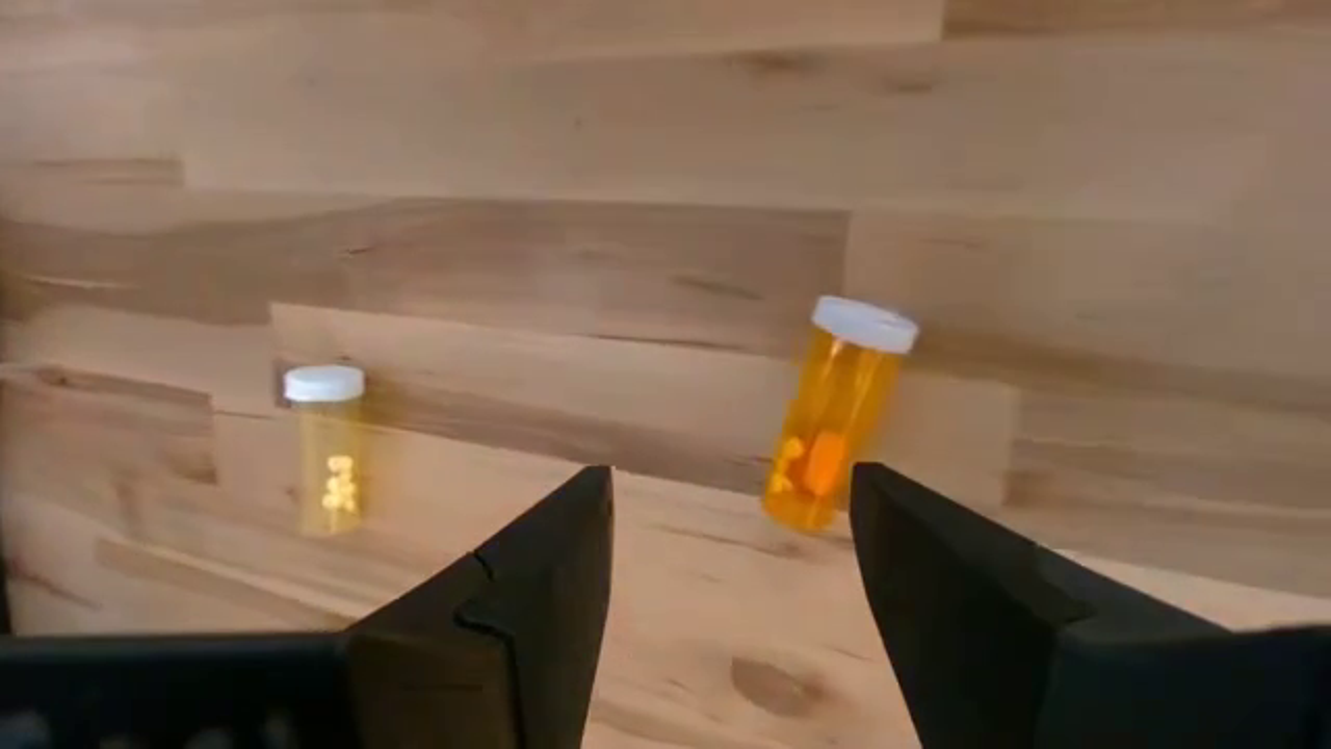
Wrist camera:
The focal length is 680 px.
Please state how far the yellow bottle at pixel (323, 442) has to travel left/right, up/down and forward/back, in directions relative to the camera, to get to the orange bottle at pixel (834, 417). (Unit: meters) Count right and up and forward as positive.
(0.182, 0.015, -0.078)
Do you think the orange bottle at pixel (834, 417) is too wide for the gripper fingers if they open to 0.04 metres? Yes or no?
no
